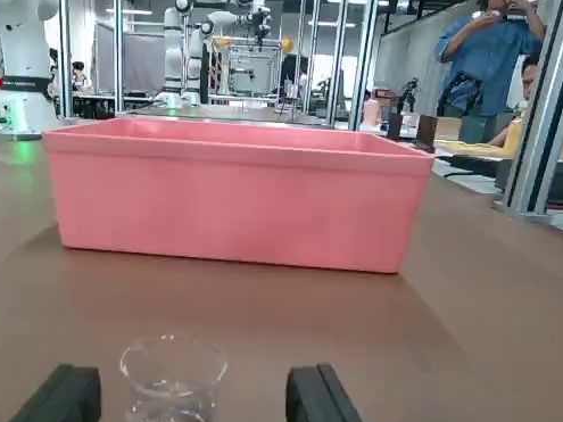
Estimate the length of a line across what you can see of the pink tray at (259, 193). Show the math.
Real size ≈ 30.0 cm
Edges: (51, 177), (418, 205)
Size in pixels = √((418 - 51)² + (205 - 177)²) = 368 px
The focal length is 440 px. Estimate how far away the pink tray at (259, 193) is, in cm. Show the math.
Depth = focal length × real size / size in pixels = 440 × 30.0 / 368 = 35.9 cm
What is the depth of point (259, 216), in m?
0.364
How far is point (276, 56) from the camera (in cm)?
512.1
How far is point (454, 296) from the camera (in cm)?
34.3
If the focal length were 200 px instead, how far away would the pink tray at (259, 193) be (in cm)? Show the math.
Depth = focal length × real size / size in pixels = 200 × 30.0 / 368 = 16.3 cm
